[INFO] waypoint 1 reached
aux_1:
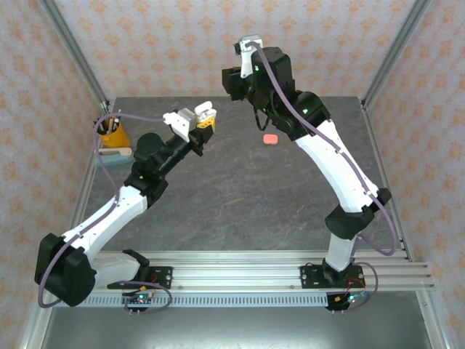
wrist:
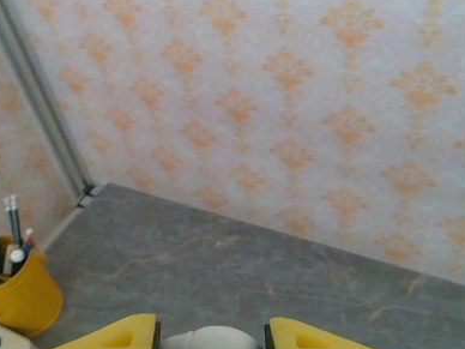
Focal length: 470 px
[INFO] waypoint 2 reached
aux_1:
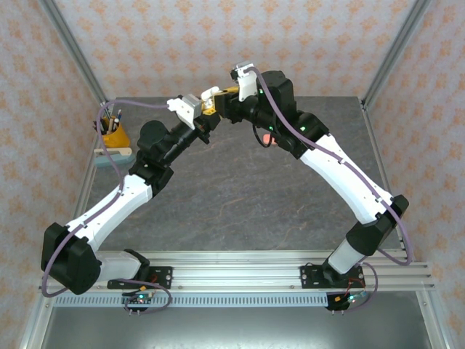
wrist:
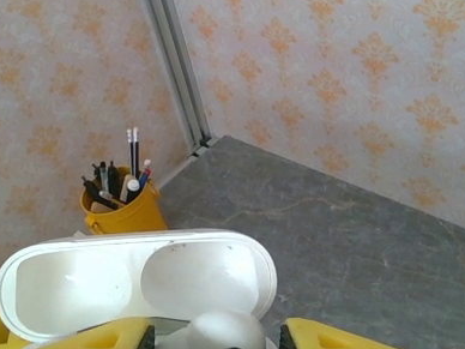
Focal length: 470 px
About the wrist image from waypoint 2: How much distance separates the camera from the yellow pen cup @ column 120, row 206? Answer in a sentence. From where the picture was taken, the yellow pen cup @ column 120, row 206 is about 24.3 in away.
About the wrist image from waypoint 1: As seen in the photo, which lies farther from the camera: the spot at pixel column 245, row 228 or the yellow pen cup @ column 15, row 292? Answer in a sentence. Of the spot at pixel column 245, row 228 and the yellow pen cup @ column 15, row 292, the more distant from the viewpoint is the spot at pixel column 245, row 228.
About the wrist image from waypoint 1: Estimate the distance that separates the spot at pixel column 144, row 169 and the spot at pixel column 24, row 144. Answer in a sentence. Between the spot at pixel column 144, row 169 and the spot at pixel column 24, row 144, the distance is 8.1 in.
